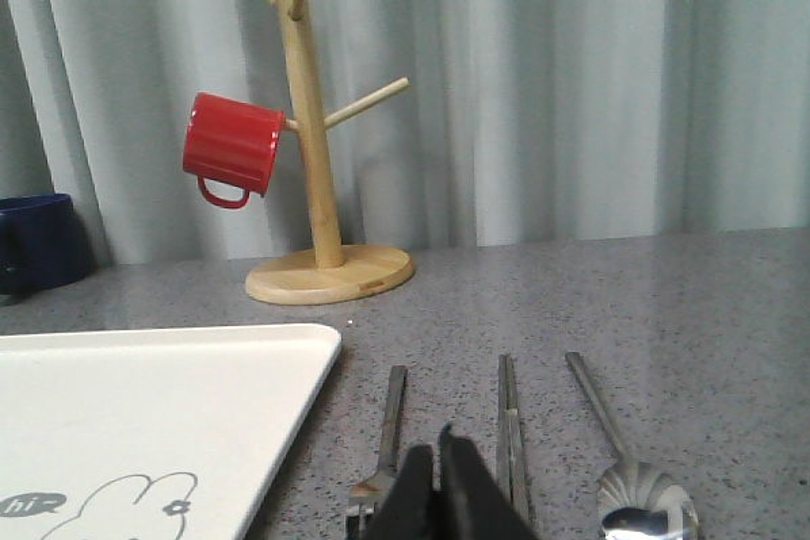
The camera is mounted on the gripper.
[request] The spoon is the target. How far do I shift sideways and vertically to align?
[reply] right by 78 mm, down by 89 mm
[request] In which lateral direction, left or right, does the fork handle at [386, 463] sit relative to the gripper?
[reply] left
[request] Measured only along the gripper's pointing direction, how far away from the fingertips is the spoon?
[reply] 111 mm
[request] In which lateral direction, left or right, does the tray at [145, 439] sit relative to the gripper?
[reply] left
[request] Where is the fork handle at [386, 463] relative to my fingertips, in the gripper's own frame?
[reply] left by 24 mm, down by 107 mm, forward by 169 mm
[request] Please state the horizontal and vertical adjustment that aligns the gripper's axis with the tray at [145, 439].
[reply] left by 153 mm, down by 116 mm
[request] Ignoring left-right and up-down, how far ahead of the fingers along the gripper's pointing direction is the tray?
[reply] 206 mm
